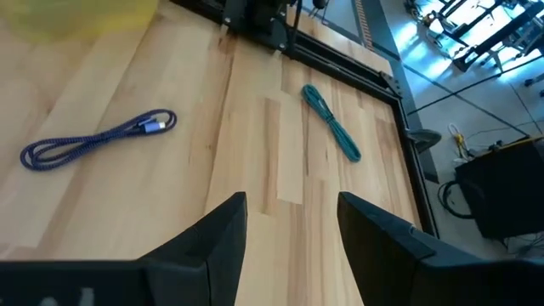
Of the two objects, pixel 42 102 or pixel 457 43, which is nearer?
pixel 42 102

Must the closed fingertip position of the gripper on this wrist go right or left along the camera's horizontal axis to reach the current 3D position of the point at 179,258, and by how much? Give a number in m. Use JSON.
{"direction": "left", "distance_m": 0.029}

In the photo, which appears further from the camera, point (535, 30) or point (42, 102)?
point (535, 30)

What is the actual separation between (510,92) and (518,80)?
793 millimetres

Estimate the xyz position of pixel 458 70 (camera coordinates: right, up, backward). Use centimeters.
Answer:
(271.7, 122.4, -390.7)

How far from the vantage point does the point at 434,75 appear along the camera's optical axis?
133.16 inches

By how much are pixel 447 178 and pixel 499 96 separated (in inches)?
112.94

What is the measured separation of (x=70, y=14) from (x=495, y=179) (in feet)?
8.445

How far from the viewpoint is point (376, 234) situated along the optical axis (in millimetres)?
75

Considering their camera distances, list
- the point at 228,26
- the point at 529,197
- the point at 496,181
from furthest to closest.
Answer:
the point at 496,181 → the point at 529,197 → the point at 228,26

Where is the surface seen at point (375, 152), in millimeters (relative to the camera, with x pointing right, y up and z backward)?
(205, 5, -533)

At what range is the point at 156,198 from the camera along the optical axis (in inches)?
11.90

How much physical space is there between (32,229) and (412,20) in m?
4.880

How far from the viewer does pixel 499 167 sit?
78.66 inches

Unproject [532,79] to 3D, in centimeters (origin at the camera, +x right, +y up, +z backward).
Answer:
(471.6, 135.7, -487.3)

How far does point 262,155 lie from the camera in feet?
1.306

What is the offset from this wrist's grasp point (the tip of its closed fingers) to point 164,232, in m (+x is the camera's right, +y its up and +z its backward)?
(-0.123, -0.064, -0.181)

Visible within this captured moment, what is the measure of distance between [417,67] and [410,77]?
0.361 meters

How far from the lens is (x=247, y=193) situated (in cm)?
35.9

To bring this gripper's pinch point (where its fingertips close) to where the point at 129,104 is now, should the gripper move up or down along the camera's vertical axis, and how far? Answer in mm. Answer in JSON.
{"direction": "up", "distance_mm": 81}

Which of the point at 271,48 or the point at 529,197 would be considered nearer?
the point at 271,48

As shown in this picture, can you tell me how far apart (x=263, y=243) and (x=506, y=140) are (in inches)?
167.34

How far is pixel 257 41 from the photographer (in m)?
0.505

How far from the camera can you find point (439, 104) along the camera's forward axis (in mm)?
3015

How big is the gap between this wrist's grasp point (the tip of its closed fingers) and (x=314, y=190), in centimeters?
31.2

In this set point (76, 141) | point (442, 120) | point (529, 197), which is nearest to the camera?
point (76, 141)

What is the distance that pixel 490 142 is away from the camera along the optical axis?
315.5 cm
